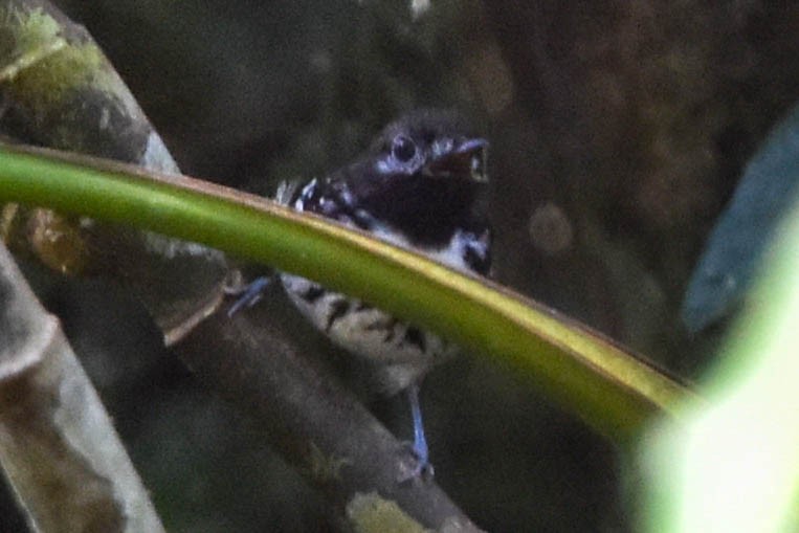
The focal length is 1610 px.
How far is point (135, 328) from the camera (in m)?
0.42
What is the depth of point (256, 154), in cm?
42.8
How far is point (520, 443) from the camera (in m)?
0.44
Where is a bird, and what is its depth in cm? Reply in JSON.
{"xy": [411, 216], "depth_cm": 42.2}
